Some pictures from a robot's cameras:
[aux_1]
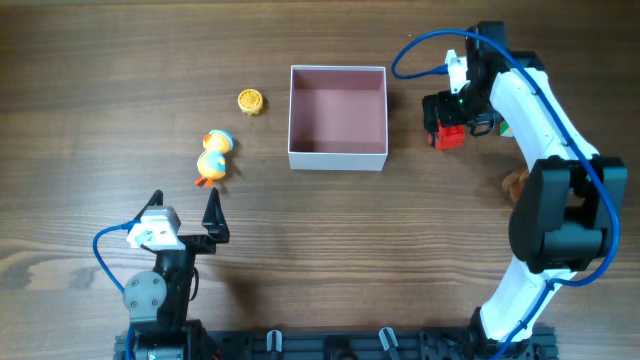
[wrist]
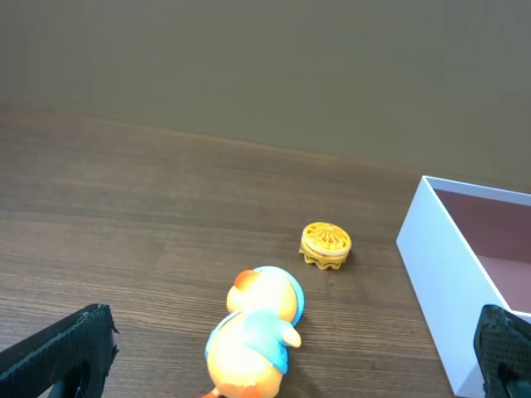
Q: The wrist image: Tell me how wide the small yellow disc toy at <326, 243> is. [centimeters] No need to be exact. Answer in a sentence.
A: Side to side, the width of the small yellow disc toy at <326, 243> is about 5 centimetres.
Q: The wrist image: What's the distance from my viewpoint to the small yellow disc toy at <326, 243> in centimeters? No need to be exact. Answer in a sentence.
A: The small yellow disc toy at <326, 243> appears at a camera distance of 38 centimetres.
